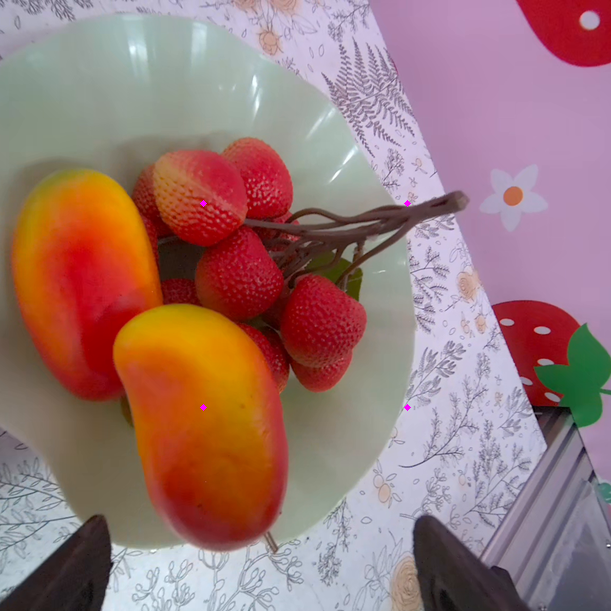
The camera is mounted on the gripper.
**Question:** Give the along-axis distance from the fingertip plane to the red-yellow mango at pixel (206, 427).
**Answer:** 1.9 centimetres

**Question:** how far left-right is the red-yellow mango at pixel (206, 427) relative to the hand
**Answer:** 1.6 centimetres left

